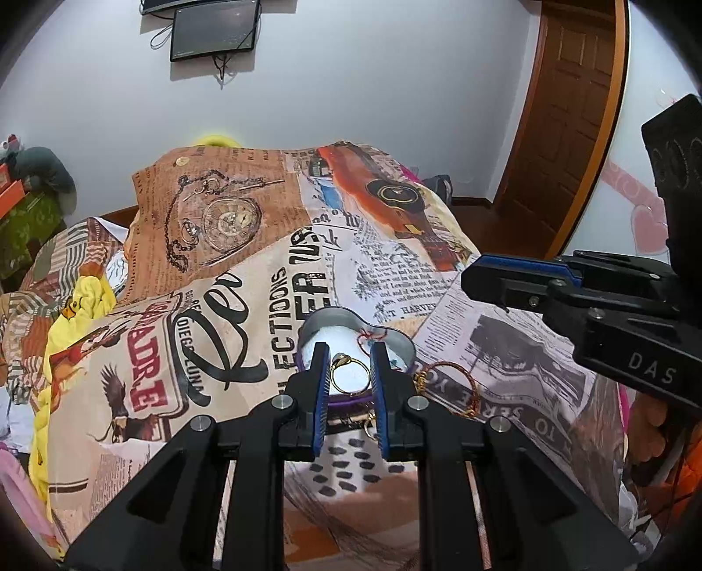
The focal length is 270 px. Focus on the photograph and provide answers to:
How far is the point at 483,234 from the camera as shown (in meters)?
1.789

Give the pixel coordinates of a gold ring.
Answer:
(348,374)

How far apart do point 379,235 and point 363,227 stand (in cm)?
3.1

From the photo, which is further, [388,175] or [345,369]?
[388,175]

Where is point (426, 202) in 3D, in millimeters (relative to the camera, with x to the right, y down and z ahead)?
(202, -218, 688)

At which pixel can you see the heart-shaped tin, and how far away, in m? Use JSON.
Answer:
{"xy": [316, 323], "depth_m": 0.244}

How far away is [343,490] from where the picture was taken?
0.137 m

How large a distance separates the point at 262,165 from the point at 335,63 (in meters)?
0.901

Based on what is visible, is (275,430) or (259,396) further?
(259,396)

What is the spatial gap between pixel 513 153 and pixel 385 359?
228.7cm

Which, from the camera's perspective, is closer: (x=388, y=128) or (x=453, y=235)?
(x=453, y=235)

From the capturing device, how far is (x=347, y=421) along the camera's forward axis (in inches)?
7.49

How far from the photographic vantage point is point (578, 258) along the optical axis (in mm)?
109

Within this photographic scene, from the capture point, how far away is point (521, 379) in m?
0.219

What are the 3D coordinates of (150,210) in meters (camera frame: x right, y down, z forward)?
(-0.436, -0.157, 0.449)

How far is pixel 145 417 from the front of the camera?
16.1 centimetres

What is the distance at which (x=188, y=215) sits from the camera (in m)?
0.459

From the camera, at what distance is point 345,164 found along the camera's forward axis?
2.390 feet

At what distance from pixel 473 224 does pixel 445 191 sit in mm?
489

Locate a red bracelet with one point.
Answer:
[447, 387]
